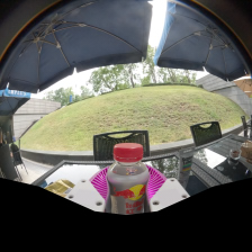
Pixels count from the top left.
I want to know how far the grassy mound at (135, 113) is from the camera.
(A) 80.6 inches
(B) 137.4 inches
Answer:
(B) 137.4 inches
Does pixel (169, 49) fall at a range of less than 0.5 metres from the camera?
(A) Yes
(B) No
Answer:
(B) No
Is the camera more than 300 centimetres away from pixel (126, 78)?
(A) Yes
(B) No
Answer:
(A) Yes
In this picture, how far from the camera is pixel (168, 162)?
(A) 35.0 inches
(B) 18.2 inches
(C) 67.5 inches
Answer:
(B) 18.2 inches
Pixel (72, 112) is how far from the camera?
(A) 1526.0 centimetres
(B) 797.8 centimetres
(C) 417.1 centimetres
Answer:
(C) 417.1 centimetres
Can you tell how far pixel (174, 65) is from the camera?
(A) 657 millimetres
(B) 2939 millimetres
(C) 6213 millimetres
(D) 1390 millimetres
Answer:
(D) 1390 millimetres
